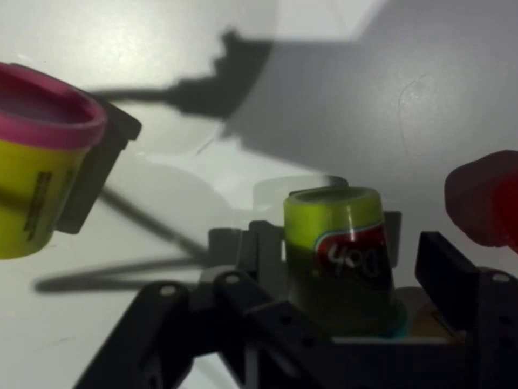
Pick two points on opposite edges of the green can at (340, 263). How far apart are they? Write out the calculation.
Actual span ≈ 3.9 cm
Opposite edges: (284, 271), (388, 257)
Apparent span = √((388 - 284)² + (271 - 257)²) = 105 px
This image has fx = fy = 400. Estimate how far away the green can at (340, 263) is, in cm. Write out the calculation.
Distance from the camera = focal length × actual span / apparent span = 400 × 3.9 / 105 = 14.9 cm
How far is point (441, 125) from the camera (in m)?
0.170
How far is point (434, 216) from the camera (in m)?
0.182
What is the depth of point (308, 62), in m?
0.158
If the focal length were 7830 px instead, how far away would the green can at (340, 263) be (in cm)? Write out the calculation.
Distance from the camera = focal length × actual span / apparent span = 7830 × 3.9 / 105 = 290.8 cm
